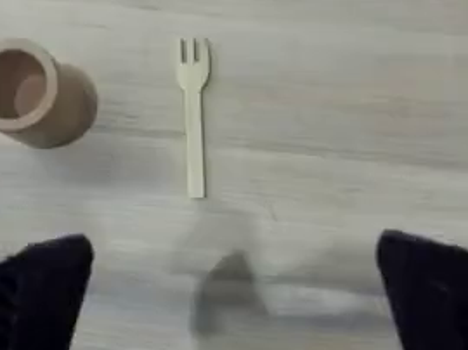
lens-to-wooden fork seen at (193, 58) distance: 43.5 cm
